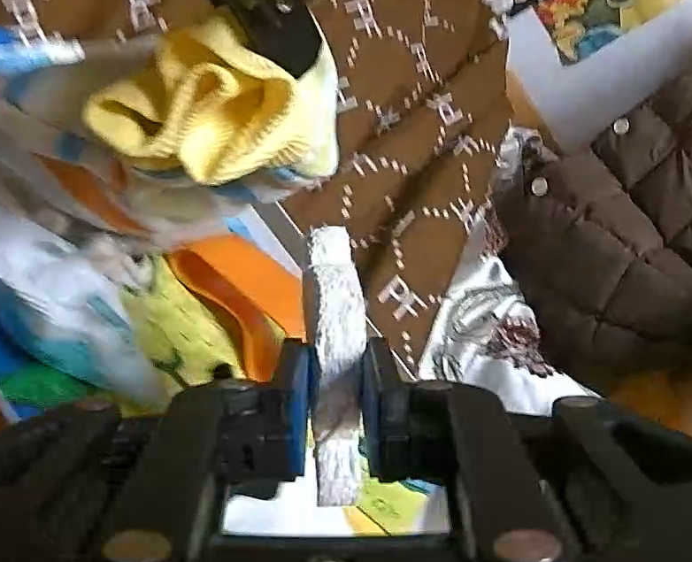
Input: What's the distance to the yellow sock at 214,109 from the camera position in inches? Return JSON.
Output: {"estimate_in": 5.8}
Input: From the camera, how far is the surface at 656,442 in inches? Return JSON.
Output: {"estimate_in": 3.1}
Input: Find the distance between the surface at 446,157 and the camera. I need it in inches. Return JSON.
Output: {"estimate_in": 24.0}
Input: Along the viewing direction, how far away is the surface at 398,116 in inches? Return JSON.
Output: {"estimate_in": 22.8}
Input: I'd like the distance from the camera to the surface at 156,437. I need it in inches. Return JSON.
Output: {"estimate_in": 3.3}
